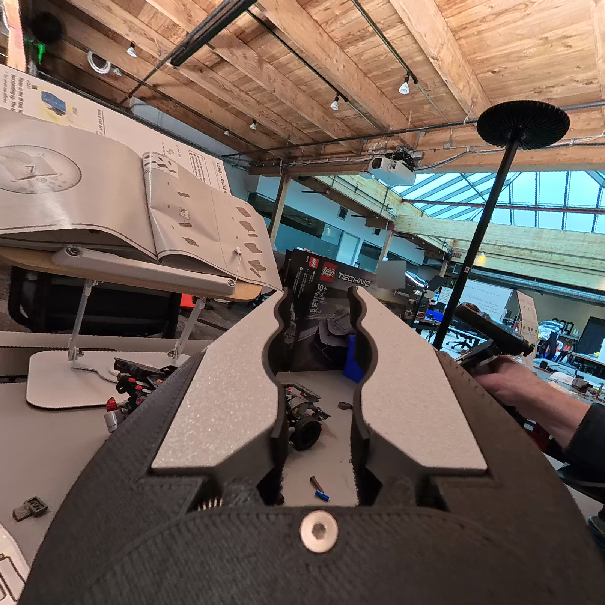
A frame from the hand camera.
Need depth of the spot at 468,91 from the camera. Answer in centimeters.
344.9cm
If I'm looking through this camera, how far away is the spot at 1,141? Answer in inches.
14.6in
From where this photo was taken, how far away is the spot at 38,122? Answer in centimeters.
40.9cm
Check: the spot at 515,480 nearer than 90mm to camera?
Yes
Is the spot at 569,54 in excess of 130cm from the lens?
Yes
